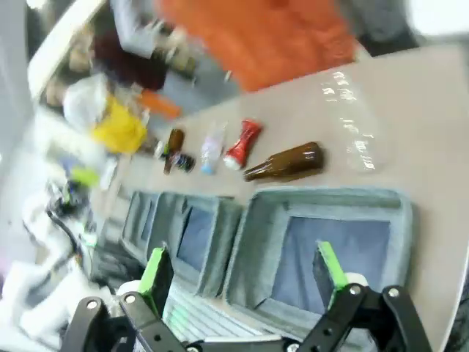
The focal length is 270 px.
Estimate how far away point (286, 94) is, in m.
0.661
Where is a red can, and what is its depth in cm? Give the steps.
Pixel: (243, 143)
Edges: (232, 167), (253, 121)
Size in the image = sqrt((253 - 232)**2 + (167 - 121)**2) = 51 px
Real size ~ 12.8 cm
Depth = focal length * real size / size in the image = 270 * 12.8 / 51 = 67.8 cm
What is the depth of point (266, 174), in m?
0.552
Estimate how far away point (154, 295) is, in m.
0.108
